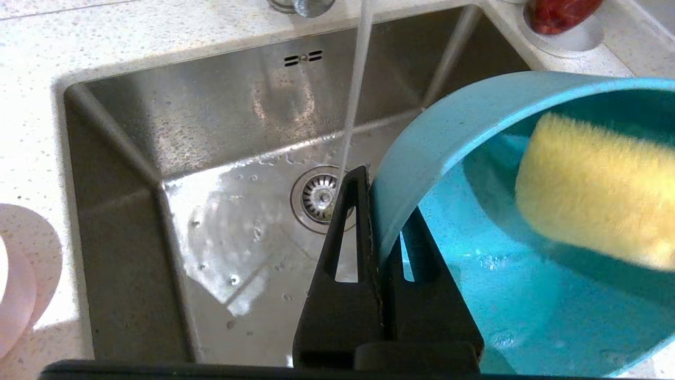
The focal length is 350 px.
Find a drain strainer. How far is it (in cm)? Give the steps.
Pixel: (312, 193)
Opposite edges: (306, 227), (319, 166)
Size in pixels = sqrt((319 - 306)^2 + (227 - 166)^2) = 62 px
Physical size: about 10.1 cm
Distance from the camera = focal length * physical size / size in pixels = 350 * 10.1 / 62 = 57.0 cm
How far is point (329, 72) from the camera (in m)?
0.45
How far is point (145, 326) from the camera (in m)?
0.32
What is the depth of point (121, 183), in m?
0.38
